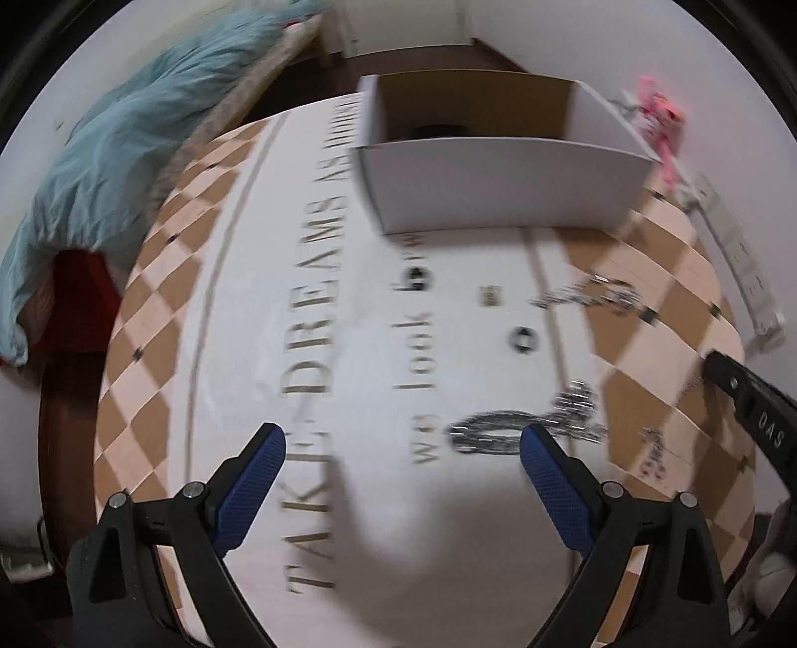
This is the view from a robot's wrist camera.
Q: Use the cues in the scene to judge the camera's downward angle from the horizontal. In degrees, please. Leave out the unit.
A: 65
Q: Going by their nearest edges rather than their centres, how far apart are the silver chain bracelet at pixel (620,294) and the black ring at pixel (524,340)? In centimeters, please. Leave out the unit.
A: 1.6
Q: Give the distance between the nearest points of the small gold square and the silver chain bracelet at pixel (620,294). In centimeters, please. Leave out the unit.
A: 1.8
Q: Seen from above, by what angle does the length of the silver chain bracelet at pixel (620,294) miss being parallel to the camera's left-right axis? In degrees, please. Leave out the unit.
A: 4
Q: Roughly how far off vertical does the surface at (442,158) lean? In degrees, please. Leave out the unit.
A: 2
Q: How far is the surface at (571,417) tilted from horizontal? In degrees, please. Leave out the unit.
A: 0
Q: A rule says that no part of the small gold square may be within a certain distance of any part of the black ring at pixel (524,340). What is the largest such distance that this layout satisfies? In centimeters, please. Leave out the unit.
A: 1.7
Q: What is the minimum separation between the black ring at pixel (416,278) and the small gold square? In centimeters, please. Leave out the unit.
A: 3.1
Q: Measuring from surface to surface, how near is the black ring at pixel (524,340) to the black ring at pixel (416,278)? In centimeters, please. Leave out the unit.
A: 5.5
